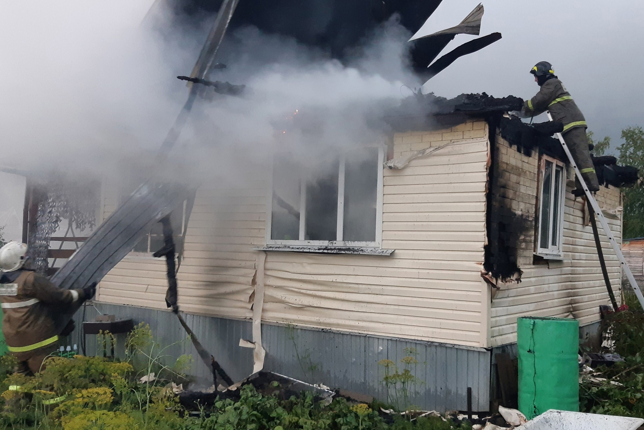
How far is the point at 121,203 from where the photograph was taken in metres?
6.86

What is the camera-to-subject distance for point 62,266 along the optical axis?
6.31 meters

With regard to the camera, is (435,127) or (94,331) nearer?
(435,127)

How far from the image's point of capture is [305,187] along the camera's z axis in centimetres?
742

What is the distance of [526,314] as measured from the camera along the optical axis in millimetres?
7033

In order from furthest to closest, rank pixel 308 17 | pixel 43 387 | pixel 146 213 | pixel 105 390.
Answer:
pixel 308 17, pixel 146 213, pixel 43 387, pixel 105 390

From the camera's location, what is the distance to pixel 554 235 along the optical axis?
8.21m

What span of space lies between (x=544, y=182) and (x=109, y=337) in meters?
7.22

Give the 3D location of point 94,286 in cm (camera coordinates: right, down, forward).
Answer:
(-270, 85, 639)

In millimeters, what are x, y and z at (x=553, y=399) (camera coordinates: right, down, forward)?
(2453, 1949, 5647)

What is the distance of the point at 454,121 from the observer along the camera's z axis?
6329 mm

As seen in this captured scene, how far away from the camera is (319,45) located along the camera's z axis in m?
8.18

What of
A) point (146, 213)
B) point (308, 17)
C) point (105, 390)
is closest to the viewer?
point (105, 390)

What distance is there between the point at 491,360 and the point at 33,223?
9.82 m

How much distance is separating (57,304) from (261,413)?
2542mm

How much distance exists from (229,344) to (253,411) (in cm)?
250

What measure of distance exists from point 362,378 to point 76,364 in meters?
3.30

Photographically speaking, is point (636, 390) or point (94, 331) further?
point (94, 331)

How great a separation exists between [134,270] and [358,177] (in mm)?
4654

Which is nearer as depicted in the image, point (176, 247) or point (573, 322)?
point (573, 322)

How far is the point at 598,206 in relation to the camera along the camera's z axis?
286 inches

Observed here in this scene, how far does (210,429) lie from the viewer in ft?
17.3

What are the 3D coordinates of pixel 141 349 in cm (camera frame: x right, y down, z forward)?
(-260, 193, 774)
